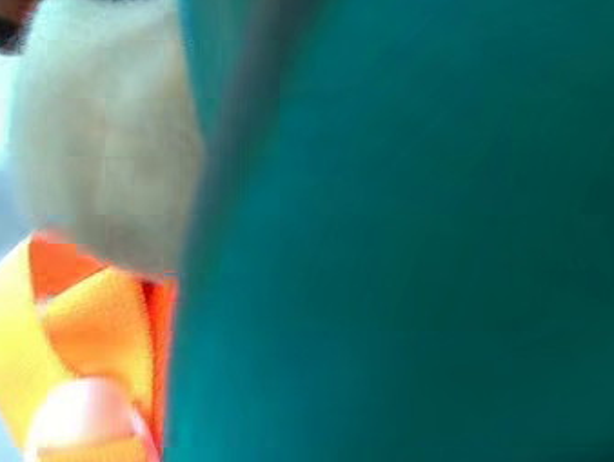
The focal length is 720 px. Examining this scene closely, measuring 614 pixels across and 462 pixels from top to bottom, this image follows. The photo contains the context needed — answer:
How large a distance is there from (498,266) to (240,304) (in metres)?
0.019

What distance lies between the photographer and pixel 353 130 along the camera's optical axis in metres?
0.048

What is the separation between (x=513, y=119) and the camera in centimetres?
4.6

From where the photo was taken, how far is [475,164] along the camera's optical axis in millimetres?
48

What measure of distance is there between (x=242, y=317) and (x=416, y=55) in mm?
24

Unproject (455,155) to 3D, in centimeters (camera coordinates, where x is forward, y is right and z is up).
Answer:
(4.7, 1.0, 0.5)

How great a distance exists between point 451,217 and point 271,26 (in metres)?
0.019

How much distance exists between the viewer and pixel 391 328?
5.3 centimetres

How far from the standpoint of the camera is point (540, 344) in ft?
0.177

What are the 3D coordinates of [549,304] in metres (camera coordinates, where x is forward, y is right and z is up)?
(0.052, 0.017, -0.005)

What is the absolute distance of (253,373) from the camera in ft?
0.187

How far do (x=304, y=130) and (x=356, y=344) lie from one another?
0.054 ft

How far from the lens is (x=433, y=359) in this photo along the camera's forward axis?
2.14 inches

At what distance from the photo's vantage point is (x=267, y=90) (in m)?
0.053

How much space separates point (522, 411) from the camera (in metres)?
0.057

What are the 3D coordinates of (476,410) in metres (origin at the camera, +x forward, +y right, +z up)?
(0.056, 0.013, -0.014)
